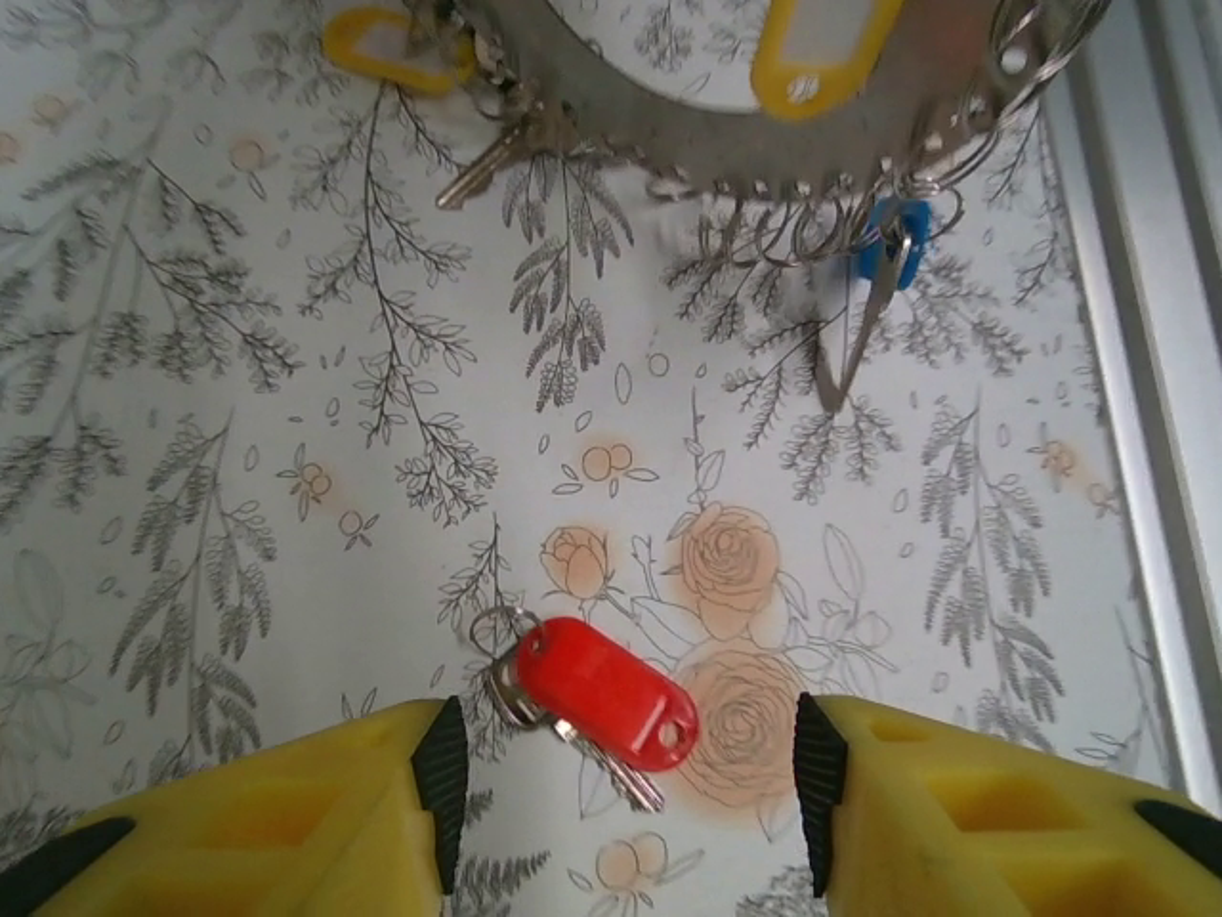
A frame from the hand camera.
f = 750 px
Taking its longest dimension, the tiny red-headed key at (575, 669) measures about 49 mm.
Side to side, the width of the tiny red-headed key at (575, 669) is about 21 mm.
Looking at the small yellow-headed key at (821, 46) and the tiny red-headed key at (575, 669), the one further back is the tiny red-headed key.
